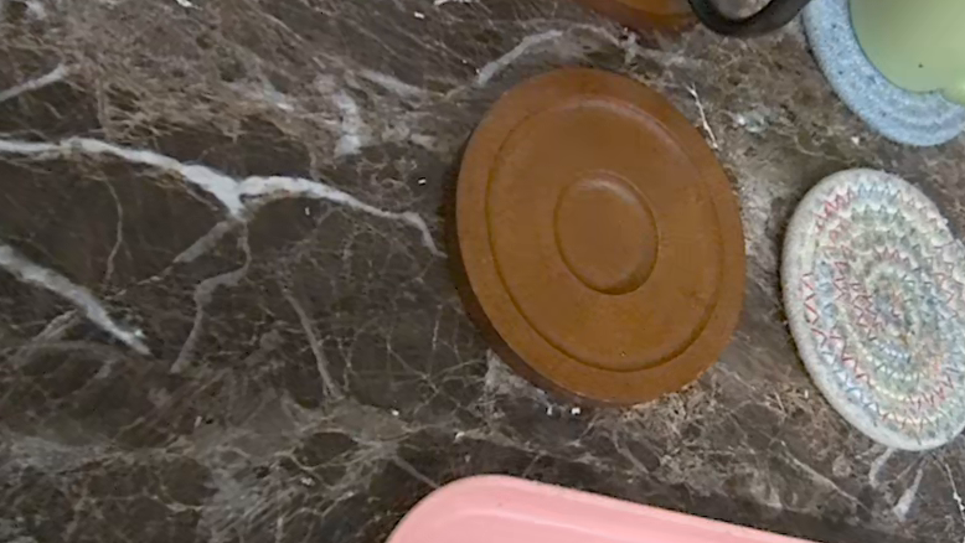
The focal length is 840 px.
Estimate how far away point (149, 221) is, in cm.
22.6
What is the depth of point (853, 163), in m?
0.353
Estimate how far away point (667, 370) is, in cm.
27.4
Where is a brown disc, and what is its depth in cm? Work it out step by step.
Location: (594, 210)
Endpoints: (598, 70), (598, 402)
Size in pixels = 402 − 70 = 332 px
Real size ≈ 10.8 cm
Distance from the camera = focal length × real size / size in pixels = 840 × 10.8 / 332 = 27.3 cm
